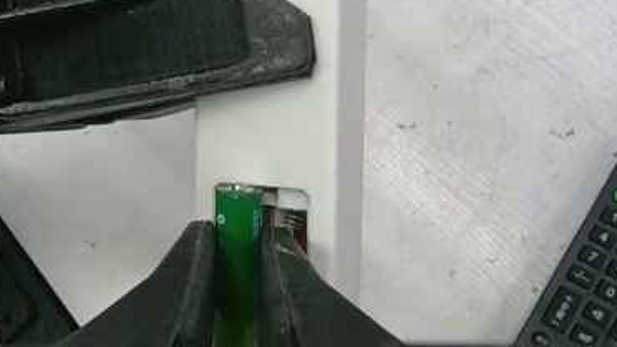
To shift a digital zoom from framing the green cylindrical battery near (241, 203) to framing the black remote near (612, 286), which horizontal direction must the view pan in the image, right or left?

Right.

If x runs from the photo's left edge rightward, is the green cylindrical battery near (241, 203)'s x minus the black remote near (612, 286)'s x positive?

No.

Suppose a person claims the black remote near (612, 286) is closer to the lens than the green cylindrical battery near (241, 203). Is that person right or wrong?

Wrong.

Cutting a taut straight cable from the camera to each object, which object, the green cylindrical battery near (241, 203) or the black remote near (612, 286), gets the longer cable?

The black remote.

